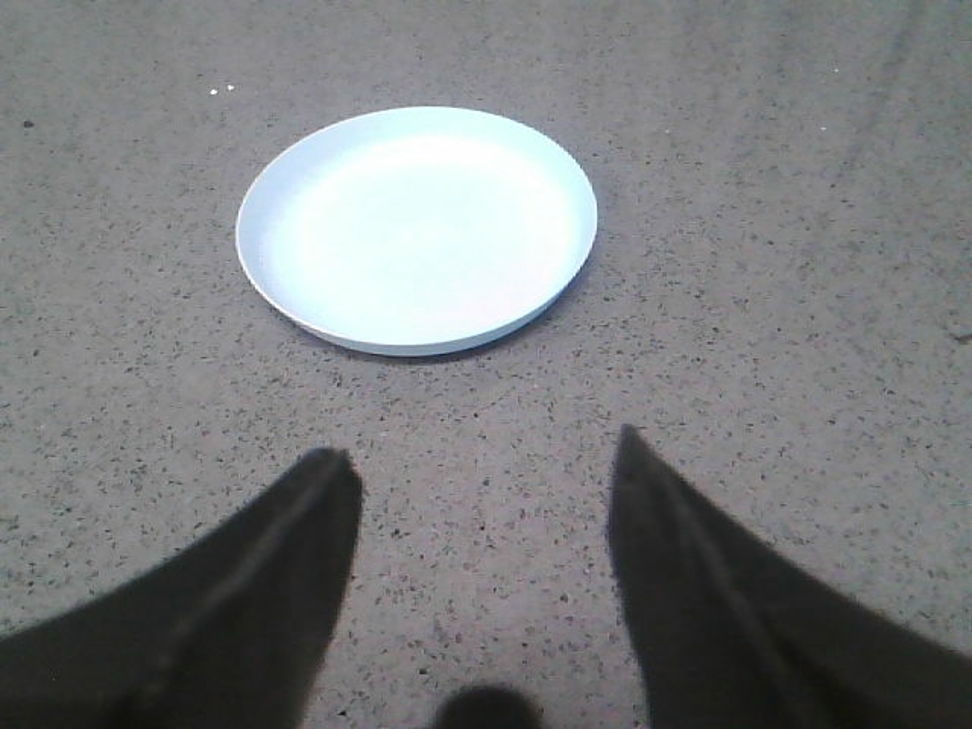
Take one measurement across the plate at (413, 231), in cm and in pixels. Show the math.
Real size ≈ 17.9 cm
Edge pixels: (237, 231), (594, 231)
Apparent size = 594 - 237 = 357 px
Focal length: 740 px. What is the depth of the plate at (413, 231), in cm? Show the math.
Depth = focal length · real size / apparent size = 740 · 17.9 / 357 = 37.1 cm
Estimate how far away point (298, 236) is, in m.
0.397
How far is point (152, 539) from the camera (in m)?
0.287
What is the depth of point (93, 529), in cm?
29.0
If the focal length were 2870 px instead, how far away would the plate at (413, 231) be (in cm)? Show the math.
Depth = focal length · real size / apparent size = 2870 · 17.9 / 357 = 143.9 cm
